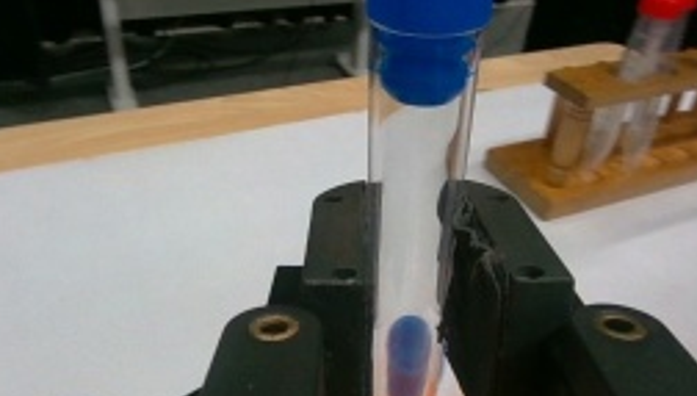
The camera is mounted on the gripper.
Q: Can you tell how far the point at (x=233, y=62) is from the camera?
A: 205.6 centimeters
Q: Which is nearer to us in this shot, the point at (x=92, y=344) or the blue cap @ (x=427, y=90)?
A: the blue cap @ (x=427, y=90)
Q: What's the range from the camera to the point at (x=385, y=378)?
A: 8.6 centimeters
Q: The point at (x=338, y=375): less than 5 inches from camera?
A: yes
